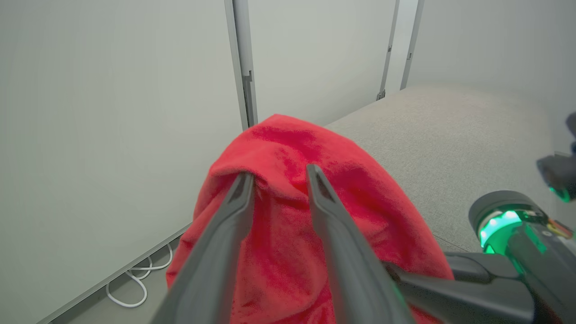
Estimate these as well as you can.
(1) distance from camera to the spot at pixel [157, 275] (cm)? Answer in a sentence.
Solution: The range from the camera to the spot at pixel [157, 275] is 64 cm.
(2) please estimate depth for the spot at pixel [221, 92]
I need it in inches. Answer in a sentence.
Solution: From the viewpoint of this photo, the spot at pixel [221, 92] is 25 in away.
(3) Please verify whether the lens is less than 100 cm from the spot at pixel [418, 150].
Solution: Yep.
